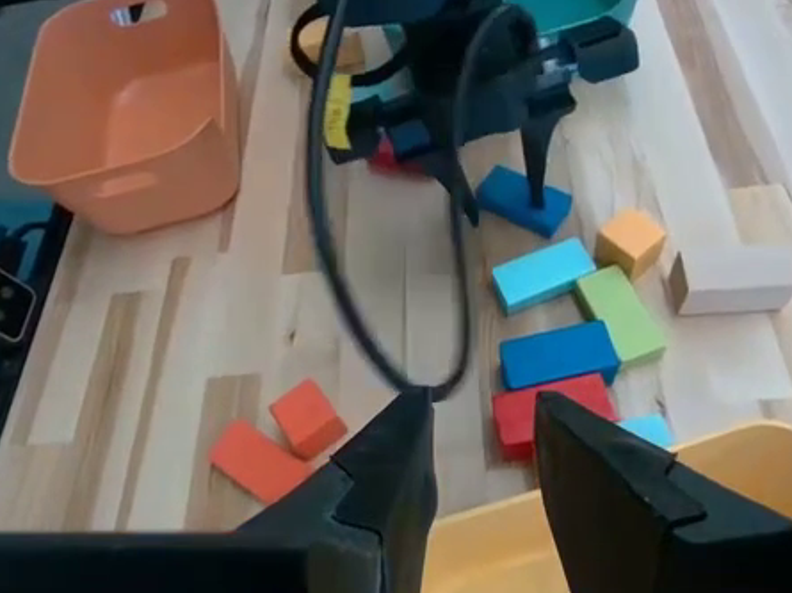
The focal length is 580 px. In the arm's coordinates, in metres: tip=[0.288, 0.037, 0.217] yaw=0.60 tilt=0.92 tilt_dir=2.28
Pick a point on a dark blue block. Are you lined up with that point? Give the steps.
Dark blue block: pixel (525, 200)
Where the gripper would land if lowered vertically: (517, 573)
Gap right in the picture ≈ 0.024 m
Gap up in the picture ≈ 0.227 m
Picture right, in the arm's axes = (cos(yaw), sin(yaw)) = (cos(0.60), sin(0.60)) = (0.825, 0.565)
Picture up, in the arm's axes = (-sin(yaw), cos(yaw)) = (-0.565, 0.825)
Move = gap right × picture right + gap up × picture up = 0.024 × (0.825, 0.565) + 0.227 × (-0.565, 0.825) = (-0.108, 0.201) m
Target = tip + move = (0.288, 0.037) + (-0.108, 0.201) = (0.180, 0.238) m
Length of the move = √((-0.108)² + 0.201²) = 0.228 m
Lined up (within 0.02 m)? 0.228 ≥ 0.02, so no
